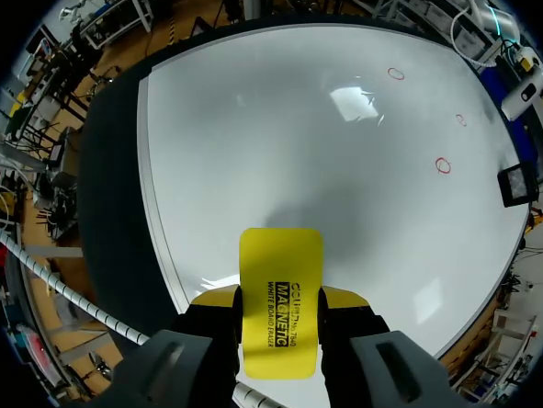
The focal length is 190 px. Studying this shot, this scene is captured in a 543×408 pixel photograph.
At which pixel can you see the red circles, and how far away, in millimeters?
(443, 166), 179 millimeters

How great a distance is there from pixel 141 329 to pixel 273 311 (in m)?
0.19

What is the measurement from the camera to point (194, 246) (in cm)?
17.1

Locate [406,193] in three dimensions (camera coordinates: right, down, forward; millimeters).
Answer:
(147, -12, 175)

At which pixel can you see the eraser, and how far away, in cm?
[277,297], 9.8 cm

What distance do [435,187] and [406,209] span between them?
0.06 metres

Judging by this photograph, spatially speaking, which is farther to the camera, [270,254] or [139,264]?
[139,264]

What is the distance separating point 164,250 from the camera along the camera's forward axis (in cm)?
17.0

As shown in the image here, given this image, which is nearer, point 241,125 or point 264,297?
point 264,297

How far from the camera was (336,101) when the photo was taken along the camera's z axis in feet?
0.64

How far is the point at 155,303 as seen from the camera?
161mm

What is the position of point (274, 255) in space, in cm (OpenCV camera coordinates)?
(0.1, 2.8, 10.3)

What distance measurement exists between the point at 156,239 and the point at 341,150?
8.29 inches

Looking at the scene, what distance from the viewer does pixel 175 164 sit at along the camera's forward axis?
185 millimetres

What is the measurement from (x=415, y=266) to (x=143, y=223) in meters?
0.30

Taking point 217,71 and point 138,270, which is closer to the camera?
point 138,270

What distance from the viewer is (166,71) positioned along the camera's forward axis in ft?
0.70

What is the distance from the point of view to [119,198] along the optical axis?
0.18 metres

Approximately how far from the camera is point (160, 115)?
0.20 m
